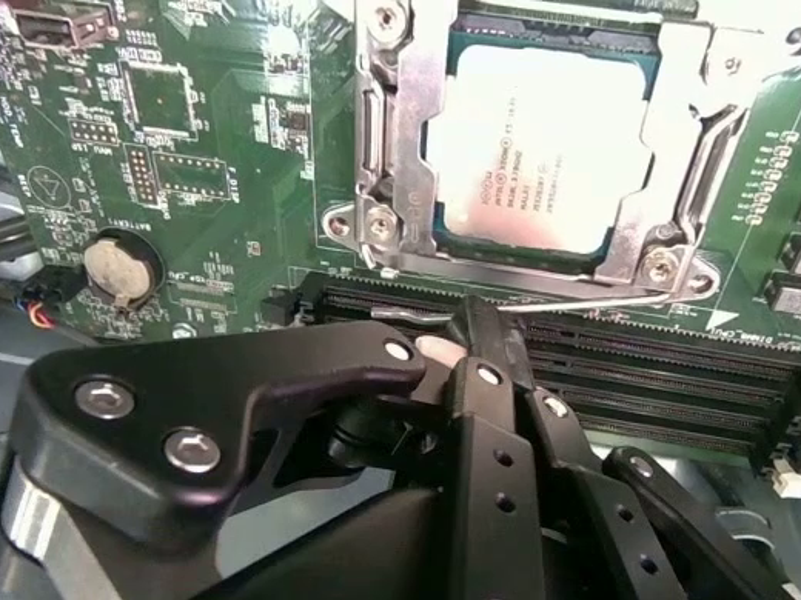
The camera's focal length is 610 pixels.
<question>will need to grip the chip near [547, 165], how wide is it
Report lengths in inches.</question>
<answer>1.9 inches</answer>
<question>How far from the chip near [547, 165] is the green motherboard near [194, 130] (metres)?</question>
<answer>0.089 metres</answer>
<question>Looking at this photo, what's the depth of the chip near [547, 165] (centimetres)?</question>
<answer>13.7 centimetres</answer>
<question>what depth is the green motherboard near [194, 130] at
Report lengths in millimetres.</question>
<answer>154 millimetres</answer>
